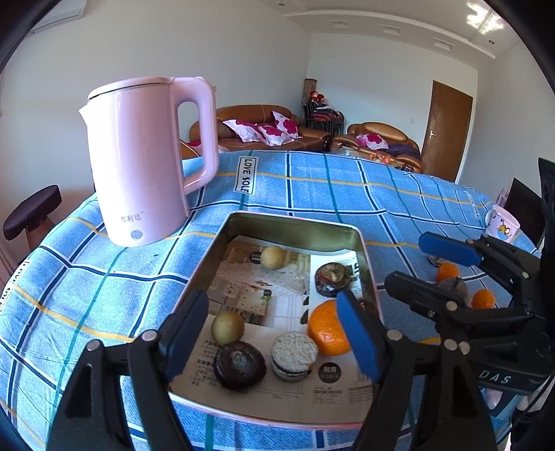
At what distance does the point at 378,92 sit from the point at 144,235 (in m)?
4.49

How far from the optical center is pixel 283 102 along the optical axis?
10.721ft

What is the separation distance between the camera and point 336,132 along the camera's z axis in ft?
11.72

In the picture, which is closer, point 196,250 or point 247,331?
point 247,331

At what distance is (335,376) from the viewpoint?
135 mm

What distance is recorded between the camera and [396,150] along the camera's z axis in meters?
2.78

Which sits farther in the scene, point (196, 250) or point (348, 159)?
point (348, 159)

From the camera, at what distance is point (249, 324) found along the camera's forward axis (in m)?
0.17

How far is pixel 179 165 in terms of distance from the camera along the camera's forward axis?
0.26m

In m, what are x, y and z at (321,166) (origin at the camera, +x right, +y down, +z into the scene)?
(0.099, -0.141, 0.398)

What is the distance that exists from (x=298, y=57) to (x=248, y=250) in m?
4.55

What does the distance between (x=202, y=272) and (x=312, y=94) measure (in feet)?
14.16

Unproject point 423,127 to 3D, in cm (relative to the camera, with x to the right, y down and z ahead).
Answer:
(287.8, -209.1, 285.2)

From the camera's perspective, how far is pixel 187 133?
2.14m

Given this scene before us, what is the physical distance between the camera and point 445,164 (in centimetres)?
294.0

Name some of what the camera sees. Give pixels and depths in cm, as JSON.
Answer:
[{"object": "grainy lid", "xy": [295, 355], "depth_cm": 12.6}, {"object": "dark wrinkled purple-brown fruit", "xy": [332, 279], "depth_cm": 19.4}, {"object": "table", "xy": [347, 194], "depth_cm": 36.5}, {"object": "glossy dark round fruit", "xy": [239, 364], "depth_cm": 12.4}, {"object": "tall pink electric kettle", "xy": [145, 160], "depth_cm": 20.9}, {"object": "small round tan fruit", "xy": [273, 257], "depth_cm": 22.0}]

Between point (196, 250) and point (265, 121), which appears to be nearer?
point (196, 250)

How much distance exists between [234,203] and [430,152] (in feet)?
14.57
